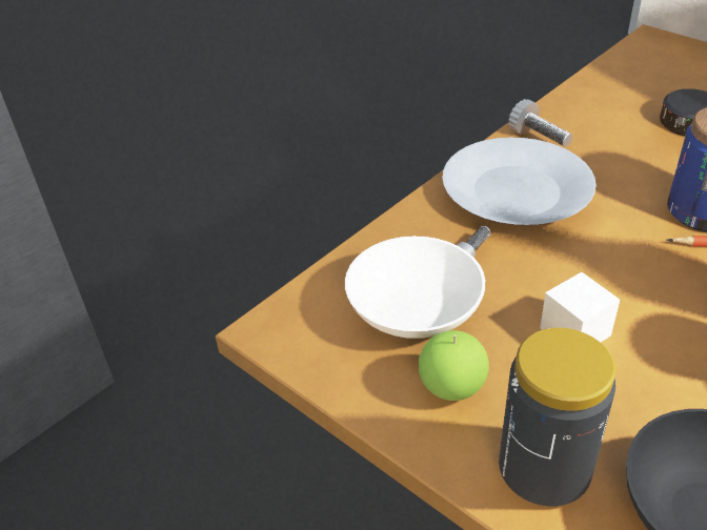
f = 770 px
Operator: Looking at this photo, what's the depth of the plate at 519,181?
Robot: About 39.2 inches.
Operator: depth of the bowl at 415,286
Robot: About 33.7 inches.
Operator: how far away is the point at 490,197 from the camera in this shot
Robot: About 38.3 inches.
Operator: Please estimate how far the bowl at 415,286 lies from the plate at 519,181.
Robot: About 9.6 inches.
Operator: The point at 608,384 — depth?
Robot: About 22.1 inches.
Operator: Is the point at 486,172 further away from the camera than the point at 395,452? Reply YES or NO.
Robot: YES.
